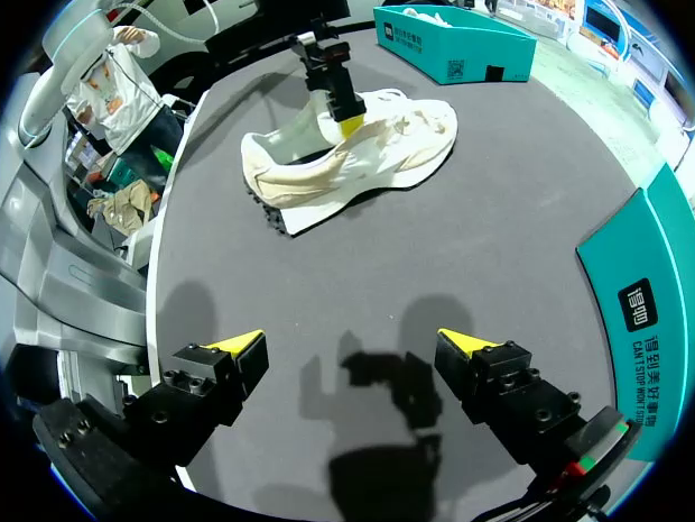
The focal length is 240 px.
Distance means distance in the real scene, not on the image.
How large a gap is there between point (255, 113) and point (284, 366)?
1.672 ft

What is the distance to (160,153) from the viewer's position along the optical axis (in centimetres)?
86.5

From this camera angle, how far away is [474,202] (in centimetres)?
25.5

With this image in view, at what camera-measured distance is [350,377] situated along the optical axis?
214 millimetres

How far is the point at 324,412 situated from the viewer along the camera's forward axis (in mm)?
204

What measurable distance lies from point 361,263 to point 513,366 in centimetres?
19.9

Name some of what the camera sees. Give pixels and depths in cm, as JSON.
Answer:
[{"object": "shoe", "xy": [346, 154], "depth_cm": 21.7}]

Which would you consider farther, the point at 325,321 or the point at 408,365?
the point at 325,321

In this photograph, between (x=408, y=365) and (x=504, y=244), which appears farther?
(x=504, y=244)

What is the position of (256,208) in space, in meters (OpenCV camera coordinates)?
(-0.131, -0.074, 0.316)

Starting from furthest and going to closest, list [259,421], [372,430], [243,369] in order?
[259,421] → [372,430] → [243,369]

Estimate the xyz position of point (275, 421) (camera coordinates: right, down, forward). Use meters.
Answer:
(-0.078, 0.174, 0.206)

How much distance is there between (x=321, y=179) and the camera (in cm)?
22.7

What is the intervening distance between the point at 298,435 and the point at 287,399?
0.141 ft

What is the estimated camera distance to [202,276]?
0.293m

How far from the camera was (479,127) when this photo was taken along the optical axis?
0.302 meters

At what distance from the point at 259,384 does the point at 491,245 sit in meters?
0.301

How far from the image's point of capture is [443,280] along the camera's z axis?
0.232 metres
